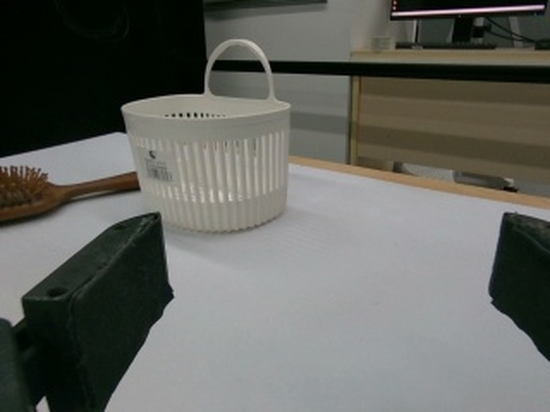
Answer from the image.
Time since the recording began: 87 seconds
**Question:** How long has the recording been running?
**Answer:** The recording has been running for 87 seconds.

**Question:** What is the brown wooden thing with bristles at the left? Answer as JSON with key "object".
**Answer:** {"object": "hairbrush"}

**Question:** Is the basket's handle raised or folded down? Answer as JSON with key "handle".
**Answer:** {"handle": "raised"}

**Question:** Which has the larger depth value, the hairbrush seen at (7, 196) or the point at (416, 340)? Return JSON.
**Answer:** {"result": "hairbrush seen at (7, 196)"}

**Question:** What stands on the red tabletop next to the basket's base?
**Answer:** The tabletop surface under the basket is white, not red.

